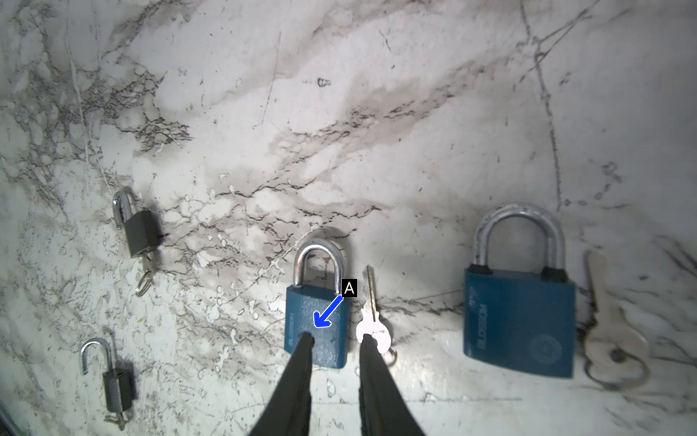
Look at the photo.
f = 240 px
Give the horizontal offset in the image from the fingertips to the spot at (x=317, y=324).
left 10 millimetres
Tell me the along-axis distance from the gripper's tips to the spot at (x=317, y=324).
28 millimetres
